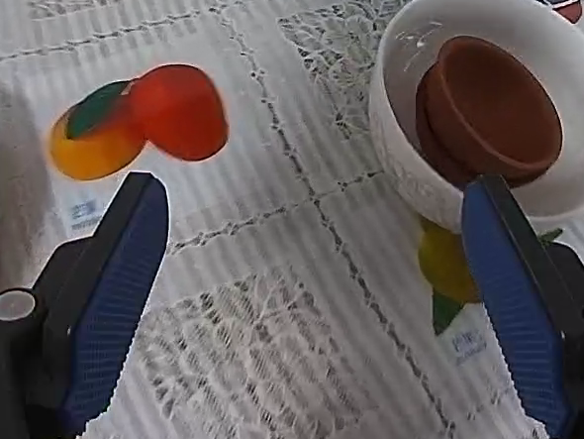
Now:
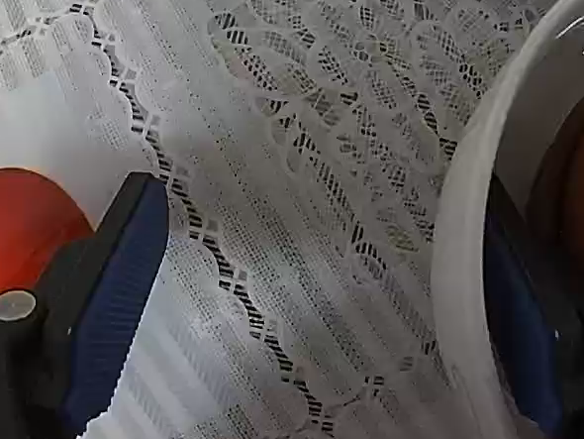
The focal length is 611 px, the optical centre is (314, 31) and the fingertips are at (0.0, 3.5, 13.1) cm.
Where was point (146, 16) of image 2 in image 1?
[247, 16]
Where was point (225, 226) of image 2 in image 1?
[278, 100]
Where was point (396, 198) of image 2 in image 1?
[358, 104]
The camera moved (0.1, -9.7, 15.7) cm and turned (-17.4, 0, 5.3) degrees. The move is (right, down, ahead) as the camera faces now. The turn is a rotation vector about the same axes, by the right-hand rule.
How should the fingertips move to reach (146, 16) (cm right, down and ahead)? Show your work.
In image 1: (247, 16)
Lens distortion: small
Without the rotation = (247, 16) rotated by (17.4, 0, -5.3) degrees = (233, -170)
Parallax in y = -170 − 16 = -186 px
Pixels from centre = -170 − 31 = -201 px
Depth = (focal length × move down − pixels from centre × move ahead) / parallax = (611 × (-9.7) − (-201) × 15.7) / (-186) = (-5926.7 − (-3155.7)) / (-186) = -2771 / (-186) = 14.9 cm
Right of the camera = (x − centre x) × depth / focal length = (146 − 314) × 14.9 / 611 = -4.1 cm
Down from the camera = (y − centre y) × depth / focal length = (16 − 31) × 14.9 / 611 = -0.4 cm
From the fingertips = (right, down, depth) − fingertips = (-4.1, -0.4, 14.9) − (0.0, 3.5, 13.1) = (-4.1, -3.9, 1.8) cm
Would the fingertips close on that exact spot? no
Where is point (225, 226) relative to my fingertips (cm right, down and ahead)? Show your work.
In image 1: (278, 100)
Lens distortion: small
Without the rotation = (278, 100) rotated by (17.4, 0, -5.3) degrees = (275, -84)
Parallax in y = -84 − 226 = -310 px
Pixels from centre = -84 − 31 = -115 px
Depth = (focal length × move down − pixels from centre × move ahead) / parallax = (611 × (-9.7) − (-115) × 15.7) / (-310) = (-5926.7 − (-1805.5)) / (-310) = -4121.2 / (-310) = 13.3 cm
Right of the camera ≈ -2.0 cm
Down from the camera ≈ 4.4 cm
From the fingertips = (right, down, depth) − fingertips = (-2.0, 4.4, 13.3) − (0.0, 3.5, 13.1) = (-2.0, 0.9, 0.2) cm
Would the fingertips close on that exact spot? maybe
